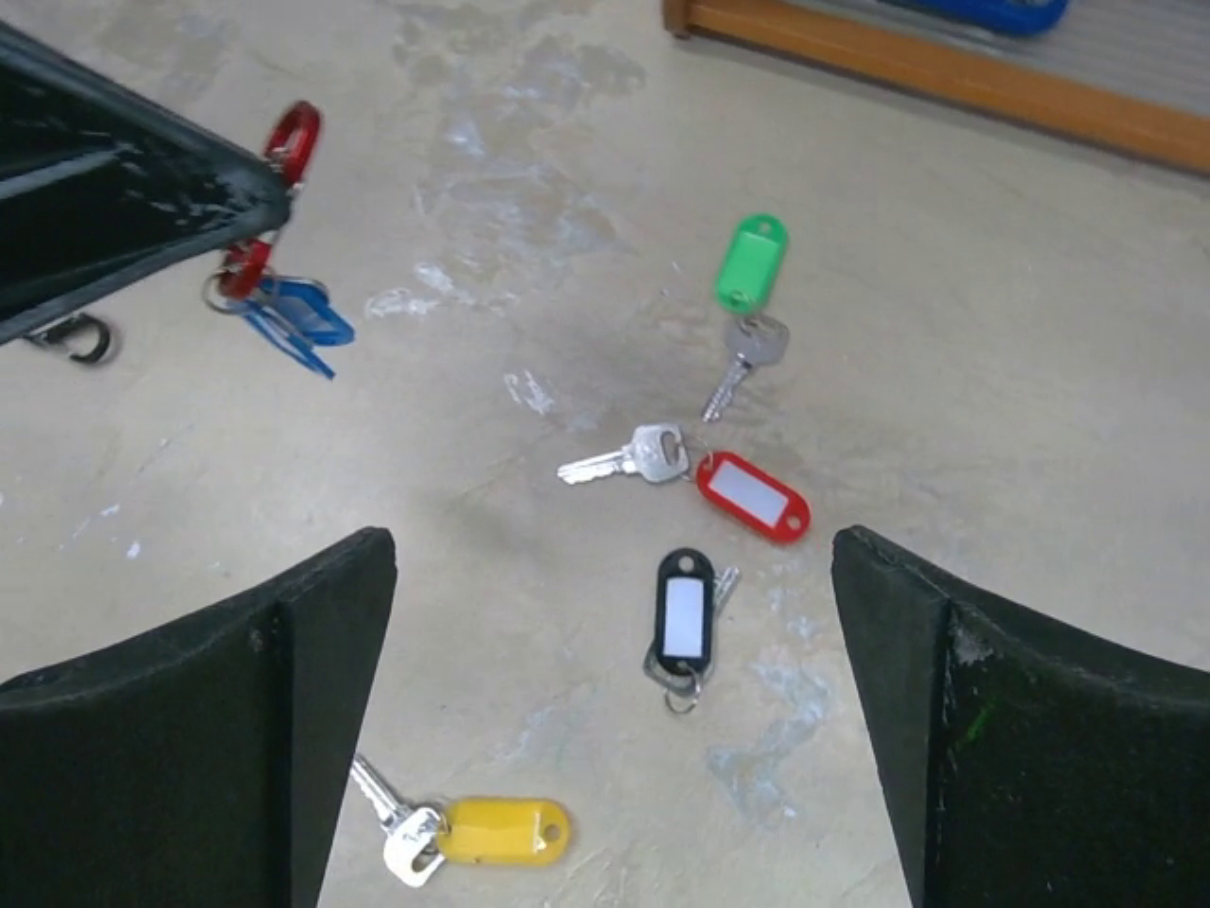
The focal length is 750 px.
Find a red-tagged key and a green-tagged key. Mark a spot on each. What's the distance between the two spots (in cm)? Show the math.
Red-tagged key: at (732, 483), depth ≈ 29.4 cm
Green-tagged key: at (759, 244), depth ≈ 32.0 cm
Difference in the image plane ≈ 10.3 cm
Depth difference = 32.0 - 29.4 = 2.6 cm
Straight-line distance = sqrt(difference in the image plane^2 + depth difference^2) = sqrt(10.3^2 + 2.6^2) = 10.6 cm
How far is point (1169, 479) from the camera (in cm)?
28.6
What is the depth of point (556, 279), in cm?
32.7
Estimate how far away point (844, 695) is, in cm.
27.8
